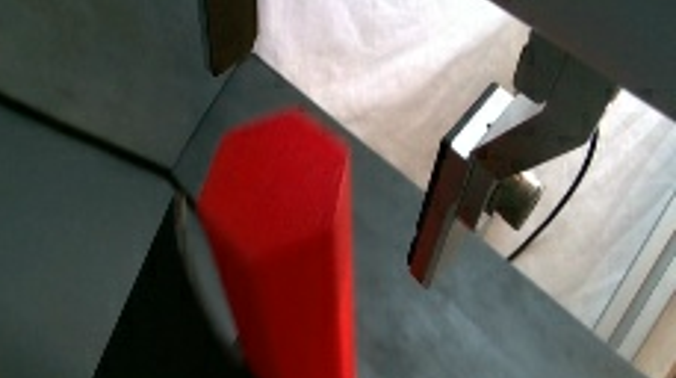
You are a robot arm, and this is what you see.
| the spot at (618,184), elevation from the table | 27 centimetres |
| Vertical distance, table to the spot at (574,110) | 15 centimetres |
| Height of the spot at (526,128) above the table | 15 centimetres |
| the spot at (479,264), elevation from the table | 13 centimetres |
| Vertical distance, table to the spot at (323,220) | 11 centimetres |
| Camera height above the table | 12 centimetres |
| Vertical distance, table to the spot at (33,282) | 0 centimetres |
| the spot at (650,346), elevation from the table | 17 centimetres |
